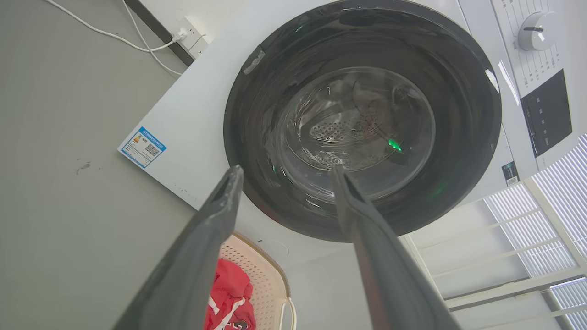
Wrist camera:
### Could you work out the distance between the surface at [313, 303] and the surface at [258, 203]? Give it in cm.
58.9 centimeters

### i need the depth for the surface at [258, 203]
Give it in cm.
52.5 centimeters

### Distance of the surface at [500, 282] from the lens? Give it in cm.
211.5 centimeters

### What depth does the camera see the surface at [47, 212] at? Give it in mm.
404 millimeters

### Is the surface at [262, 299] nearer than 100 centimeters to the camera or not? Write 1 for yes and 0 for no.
1

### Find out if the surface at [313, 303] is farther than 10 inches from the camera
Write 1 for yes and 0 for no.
1

